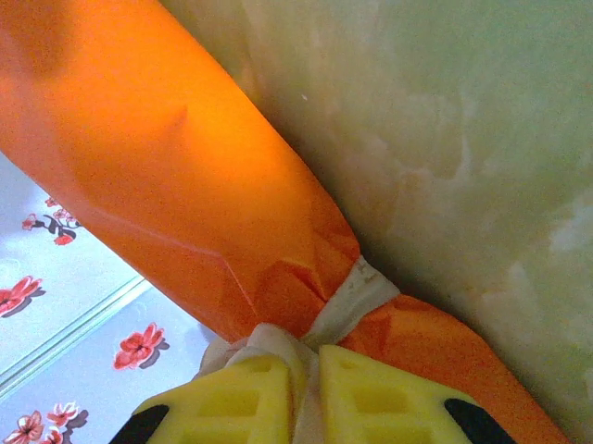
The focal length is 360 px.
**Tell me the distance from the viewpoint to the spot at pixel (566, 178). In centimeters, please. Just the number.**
6.4

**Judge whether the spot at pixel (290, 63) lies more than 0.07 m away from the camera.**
yes

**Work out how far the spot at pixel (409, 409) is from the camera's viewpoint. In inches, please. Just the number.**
2.5

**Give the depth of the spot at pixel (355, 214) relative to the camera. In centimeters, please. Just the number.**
12.0

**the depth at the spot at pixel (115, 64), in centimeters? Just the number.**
9.1

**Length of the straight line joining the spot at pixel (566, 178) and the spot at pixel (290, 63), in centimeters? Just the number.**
7.1

